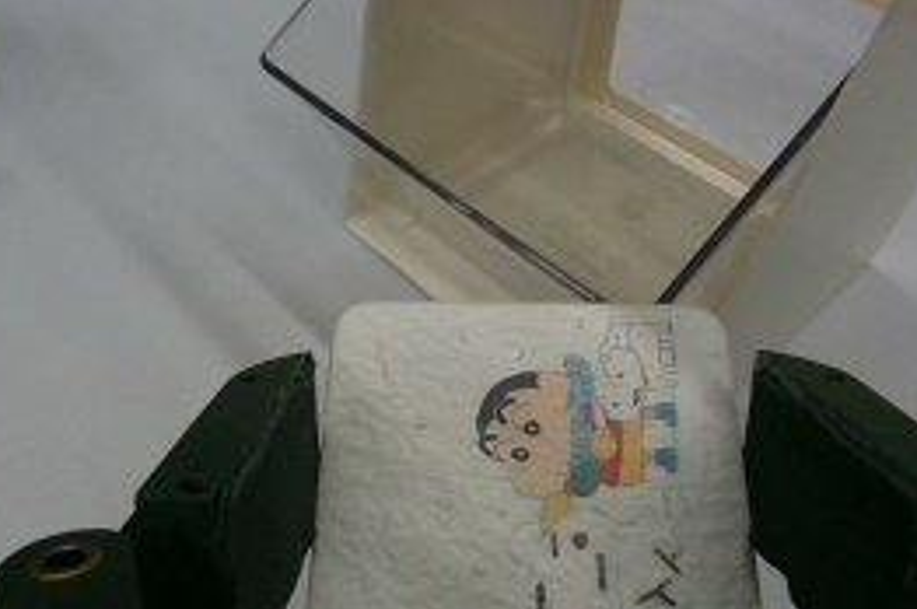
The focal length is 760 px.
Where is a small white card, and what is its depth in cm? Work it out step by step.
Pixel: (533, 586)
Edge pixels: (320, 519), (747, 519)
Size in the image = 747 - 320 = 427 px
Physical size ~ 4.9 cm
Depth = focal length * physical size / size in the image = 760 * 4.9 / 427 = 8.7 cm
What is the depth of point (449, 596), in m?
0.083
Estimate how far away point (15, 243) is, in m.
0.266
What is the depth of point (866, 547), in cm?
7.1
